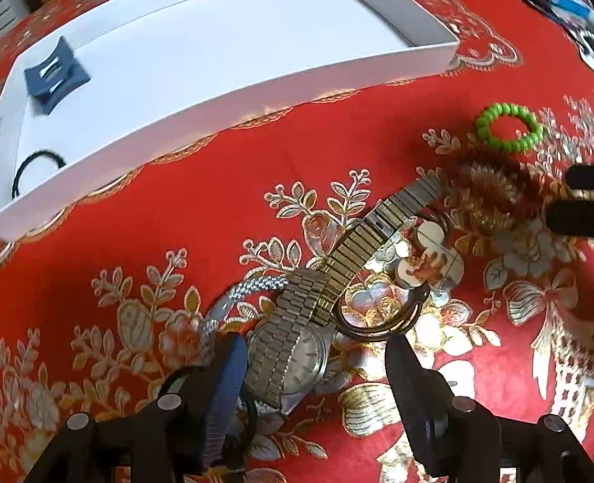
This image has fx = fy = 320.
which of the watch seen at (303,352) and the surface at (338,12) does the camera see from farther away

surface at (338,12)

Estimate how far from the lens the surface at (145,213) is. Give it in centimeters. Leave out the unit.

16.0

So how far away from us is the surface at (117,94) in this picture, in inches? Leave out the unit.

7.6

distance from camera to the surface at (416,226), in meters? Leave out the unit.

0.158

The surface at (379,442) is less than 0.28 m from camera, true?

Yes.

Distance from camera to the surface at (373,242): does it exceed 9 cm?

Yes.

